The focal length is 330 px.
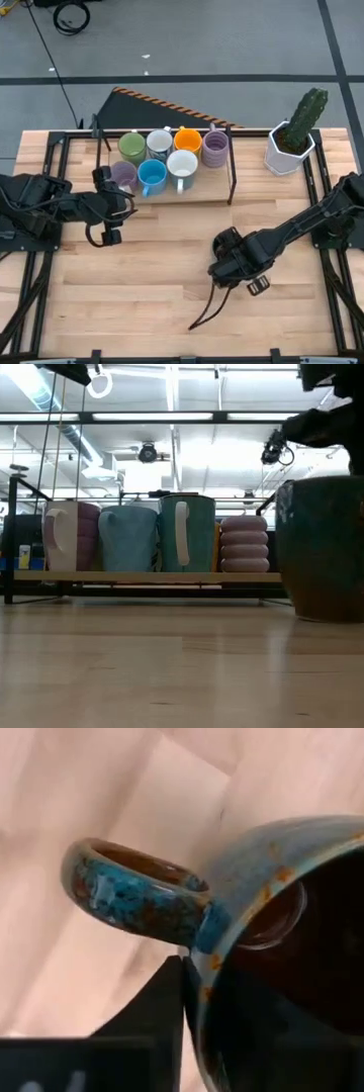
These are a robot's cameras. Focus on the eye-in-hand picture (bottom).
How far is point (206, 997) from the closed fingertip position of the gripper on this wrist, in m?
0.03

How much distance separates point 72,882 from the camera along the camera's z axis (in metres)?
0.09

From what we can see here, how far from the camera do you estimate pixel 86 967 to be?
0.18 m

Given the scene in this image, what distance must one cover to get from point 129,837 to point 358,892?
0.11m

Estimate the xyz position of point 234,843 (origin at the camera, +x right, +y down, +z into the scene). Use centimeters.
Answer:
(2.7, -3.5, 17.6)

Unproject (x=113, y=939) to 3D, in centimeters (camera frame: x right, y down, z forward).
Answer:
(-3.8, 1.7, 18.3)

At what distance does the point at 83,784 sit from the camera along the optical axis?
15.4 cm

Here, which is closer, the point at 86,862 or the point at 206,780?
the point at 86,862

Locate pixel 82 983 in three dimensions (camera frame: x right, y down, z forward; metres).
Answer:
(-0.058, 0.042, 0.188)

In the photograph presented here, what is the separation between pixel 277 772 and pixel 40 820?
12.1cm

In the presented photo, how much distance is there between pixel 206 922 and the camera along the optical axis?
86 millimetres

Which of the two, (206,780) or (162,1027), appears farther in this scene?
(206,780)

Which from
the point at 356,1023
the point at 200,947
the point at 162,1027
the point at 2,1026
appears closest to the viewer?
the point at 162,1027

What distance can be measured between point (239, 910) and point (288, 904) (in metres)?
0.10

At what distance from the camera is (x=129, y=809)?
0.16 m

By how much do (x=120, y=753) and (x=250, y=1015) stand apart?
0.13 metres

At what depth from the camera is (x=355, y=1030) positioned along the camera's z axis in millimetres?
134

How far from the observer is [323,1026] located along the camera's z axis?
65 mm

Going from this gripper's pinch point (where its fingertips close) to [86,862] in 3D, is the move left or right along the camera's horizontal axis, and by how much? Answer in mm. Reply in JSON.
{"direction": "left", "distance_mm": 31}

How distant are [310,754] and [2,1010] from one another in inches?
8.57

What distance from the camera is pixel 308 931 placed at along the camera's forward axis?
166 mm

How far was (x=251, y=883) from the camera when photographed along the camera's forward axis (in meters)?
0.08

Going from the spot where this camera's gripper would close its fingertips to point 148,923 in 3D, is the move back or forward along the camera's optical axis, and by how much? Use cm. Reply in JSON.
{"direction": "back", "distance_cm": 2.5}

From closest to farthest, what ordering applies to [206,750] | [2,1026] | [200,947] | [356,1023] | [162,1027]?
[162,1027], [200,947], [356,1023], [206,750], [2,1026]

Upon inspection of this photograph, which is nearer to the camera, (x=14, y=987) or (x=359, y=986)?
(x=359, y=986)

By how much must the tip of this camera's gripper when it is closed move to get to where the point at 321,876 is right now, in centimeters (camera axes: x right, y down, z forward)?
(5.8, -3.5, 4.6)

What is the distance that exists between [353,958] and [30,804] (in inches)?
6.47
